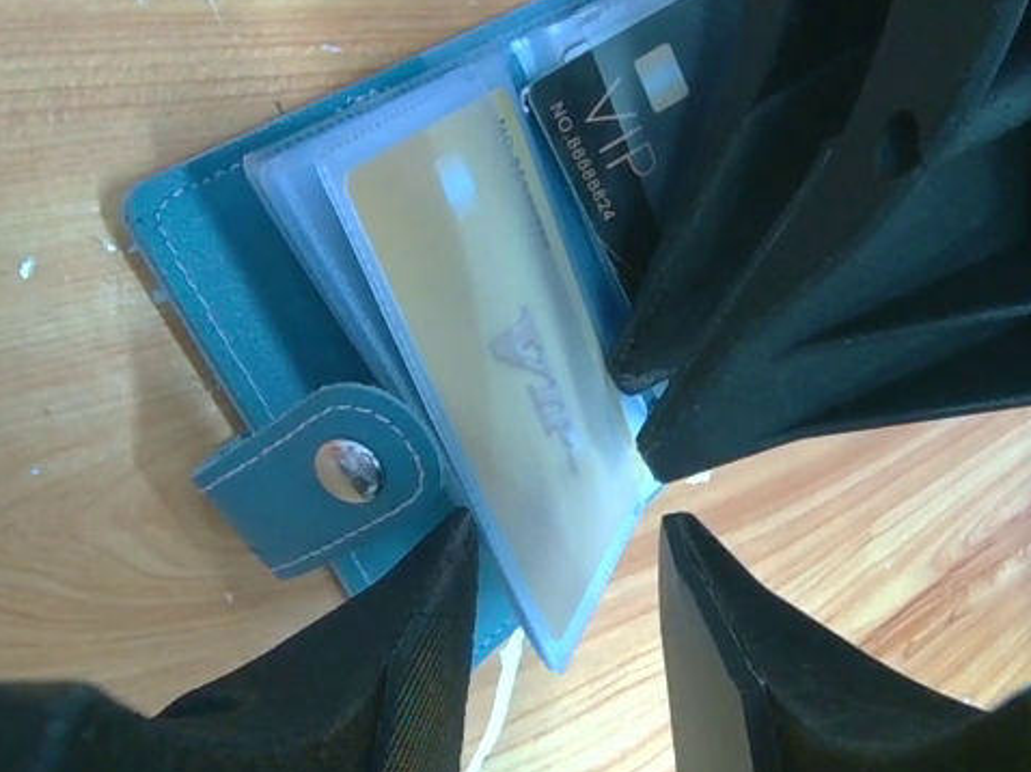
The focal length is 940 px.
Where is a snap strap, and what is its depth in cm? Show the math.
Position in the image: (339, 466)
Edges: (285, 412), (367, 544)
Size in the image = √((367 − 285)² + (544 − 412)²) = 155 px
Real size ≈ 2.5 cm
Depth = focal length × real size ÷ size in the image = 940 × 2.5 ÷ 155 = 15.2 cm
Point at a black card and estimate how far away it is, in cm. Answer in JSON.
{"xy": [622, 128], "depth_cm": 18.2}
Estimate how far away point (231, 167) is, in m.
0.14
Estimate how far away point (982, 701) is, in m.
0.33
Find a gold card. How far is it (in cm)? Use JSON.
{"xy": [503, 320], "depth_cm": 15.9}
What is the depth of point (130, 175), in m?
0.14
